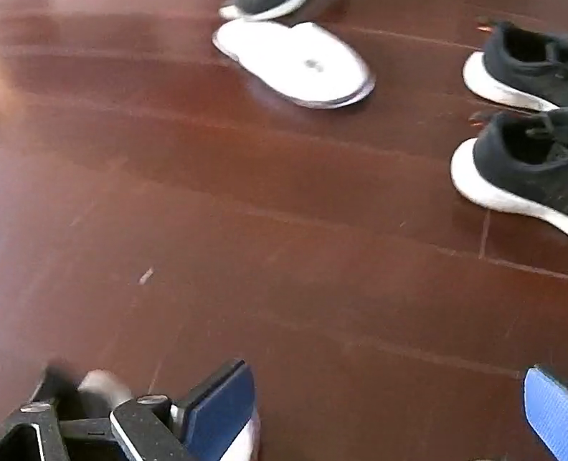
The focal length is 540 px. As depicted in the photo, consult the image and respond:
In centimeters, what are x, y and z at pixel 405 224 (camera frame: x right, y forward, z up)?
(12.8, 56.1, 0.6)

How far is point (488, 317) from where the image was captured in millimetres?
490

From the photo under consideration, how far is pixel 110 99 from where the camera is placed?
75.0 cm

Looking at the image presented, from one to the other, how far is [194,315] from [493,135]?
0.346 m

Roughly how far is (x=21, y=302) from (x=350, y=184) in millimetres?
414

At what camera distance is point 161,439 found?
0.087 m

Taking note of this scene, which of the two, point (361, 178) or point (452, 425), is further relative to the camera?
point (361, 178)

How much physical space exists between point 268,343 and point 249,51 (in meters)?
0.412

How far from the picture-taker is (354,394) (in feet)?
1.556

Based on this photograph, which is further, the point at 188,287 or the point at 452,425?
the point at 188,287

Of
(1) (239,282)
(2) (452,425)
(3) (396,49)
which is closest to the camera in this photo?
(2) (452,425)

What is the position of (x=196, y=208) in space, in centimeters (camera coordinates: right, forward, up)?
(-10.2, 61.6, 2.6)

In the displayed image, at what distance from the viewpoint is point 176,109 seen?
712 millimetres

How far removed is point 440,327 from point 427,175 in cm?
18.5

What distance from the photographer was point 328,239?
1.860ft

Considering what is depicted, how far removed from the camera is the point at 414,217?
1.850 ft

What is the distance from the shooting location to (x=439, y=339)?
0.488 meters

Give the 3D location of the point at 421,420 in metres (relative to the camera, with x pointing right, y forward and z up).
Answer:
(0.118, 0.449, -0.170)

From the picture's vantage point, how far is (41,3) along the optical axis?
975 mm

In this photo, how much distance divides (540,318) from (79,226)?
533 mm

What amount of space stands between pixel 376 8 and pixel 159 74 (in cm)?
34.4

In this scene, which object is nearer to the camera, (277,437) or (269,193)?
(277,437)

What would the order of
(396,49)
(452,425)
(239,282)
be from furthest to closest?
(396,49) > (239,282) > (452,425)
